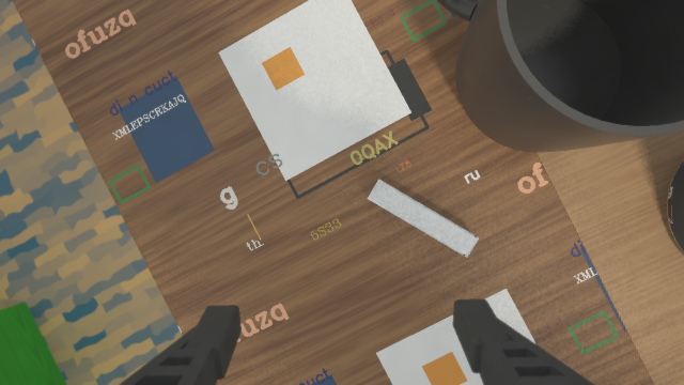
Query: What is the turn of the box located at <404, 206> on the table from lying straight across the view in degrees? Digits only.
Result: 31
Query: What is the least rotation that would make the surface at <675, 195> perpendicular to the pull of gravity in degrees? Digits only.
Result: 90
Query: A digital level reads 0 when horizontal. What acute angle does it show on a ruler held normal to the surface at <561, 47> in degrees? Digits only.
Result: 90
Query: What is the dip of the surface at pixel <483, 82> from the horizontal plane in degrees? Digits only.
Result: 89
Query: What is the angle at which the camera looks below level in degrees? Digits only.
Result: 85
